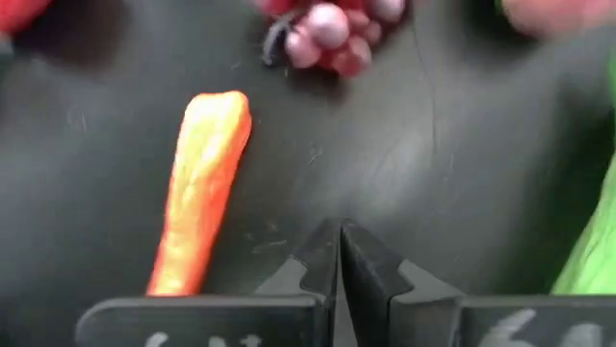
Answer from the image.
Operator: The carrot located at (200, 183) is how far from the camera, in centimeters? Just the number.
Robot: 14.5
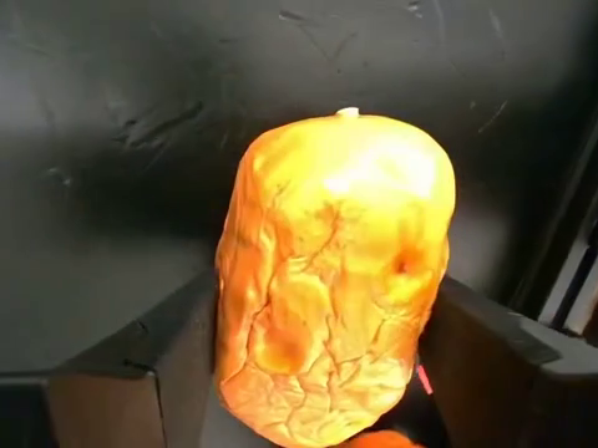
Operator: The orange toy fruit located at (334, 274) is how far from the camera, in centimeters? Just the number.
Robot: 7.9
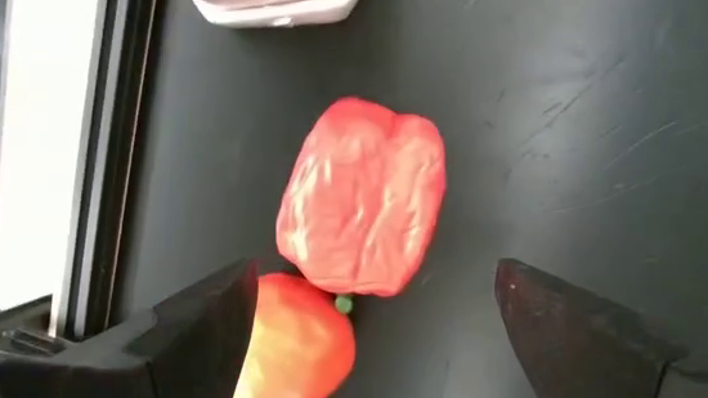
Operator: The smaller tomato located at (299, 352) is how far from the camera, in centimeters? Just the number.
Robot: 17.4
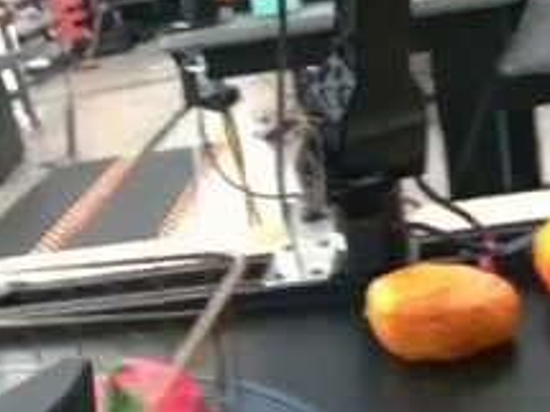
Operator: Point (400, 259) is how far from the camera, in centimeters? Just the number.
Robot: 61.5
